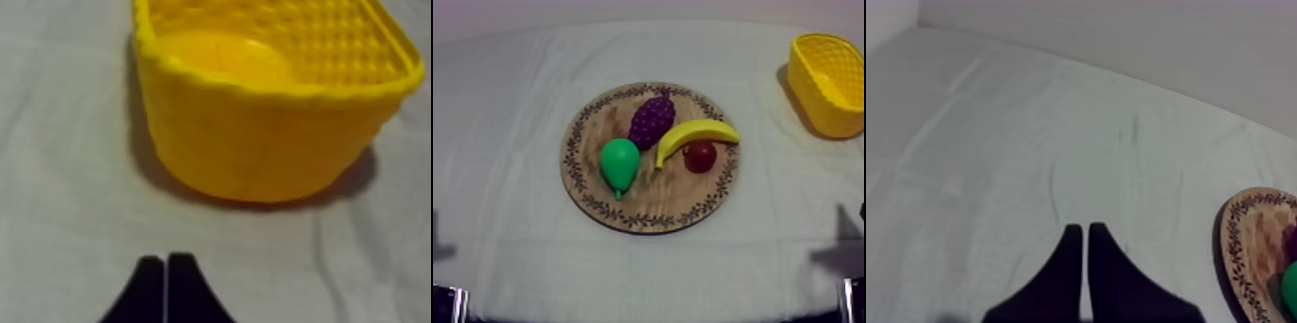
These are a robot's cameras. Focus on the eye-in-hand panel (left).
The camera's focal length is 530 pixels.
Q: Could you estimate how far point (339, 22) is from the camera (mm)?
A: 414 mm
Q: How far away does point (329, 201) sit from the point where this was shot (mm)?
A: 369 mm
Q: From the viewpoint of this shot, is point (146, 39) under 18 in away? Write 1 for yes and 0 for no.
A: 1
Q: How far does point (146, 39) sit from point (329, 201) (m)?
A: 0.179 m
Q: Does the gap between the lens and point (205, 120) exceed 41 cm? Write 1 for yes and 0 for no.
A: 0
